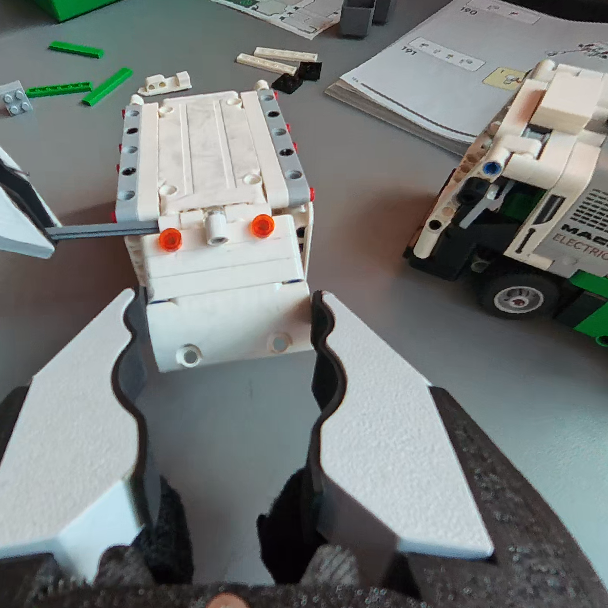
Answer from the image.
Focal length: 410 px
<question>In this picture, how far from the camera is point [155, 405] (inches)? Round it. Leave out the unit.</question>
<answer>7</answer>
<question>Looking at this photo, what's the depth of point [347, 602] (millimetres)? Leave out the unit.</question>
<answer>50</answer>
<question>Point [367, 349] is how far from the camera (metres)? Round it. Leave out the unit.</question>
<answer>0.11</answer>
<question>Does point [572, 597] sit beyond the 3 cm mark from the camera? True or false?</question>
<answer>true</answer>
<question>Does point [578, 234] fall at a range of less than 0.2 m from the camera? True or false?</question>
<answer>true</answer>
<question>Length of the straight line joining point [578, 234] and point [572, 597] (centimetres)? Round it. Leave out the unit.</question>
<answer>14</answer>
